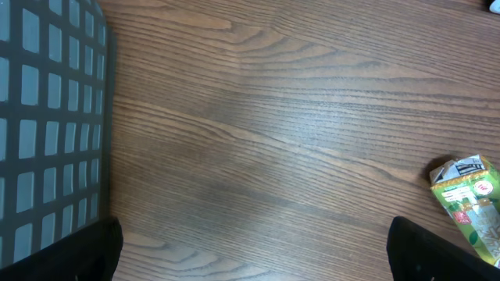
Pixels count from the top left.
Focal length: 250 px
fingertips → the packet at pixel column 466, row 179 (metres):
0.28
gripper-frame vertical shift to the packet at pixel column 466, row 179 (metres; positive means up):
-0.08
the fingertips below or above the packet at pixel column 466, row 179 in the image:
below
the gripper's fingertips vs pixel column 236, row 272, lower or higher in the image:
higher
